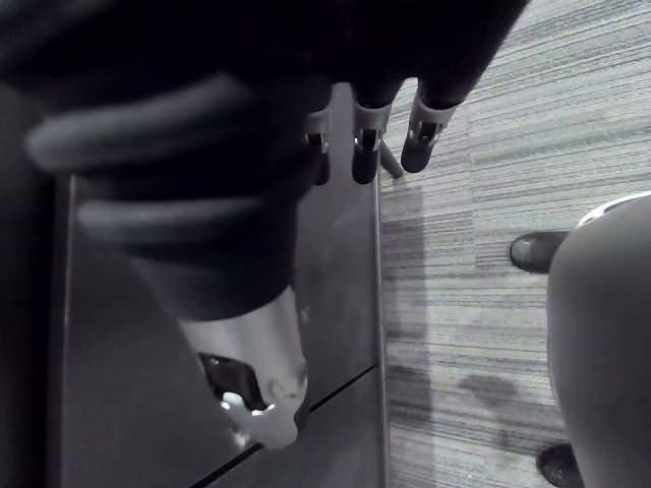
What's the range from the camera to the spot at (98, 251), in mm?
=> 122 mm.
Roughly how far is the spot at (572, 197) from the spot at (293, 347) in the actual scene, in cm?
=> 59.3 cm.
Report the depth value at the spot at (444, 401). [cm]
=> 54.9 cm.
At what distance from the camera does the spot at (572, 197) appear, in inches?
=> 19.2 in.
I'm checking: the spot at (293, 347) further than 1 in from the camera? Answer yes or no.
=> Yes.
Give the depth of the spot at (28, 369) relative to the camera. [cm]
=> 9.9 cm.
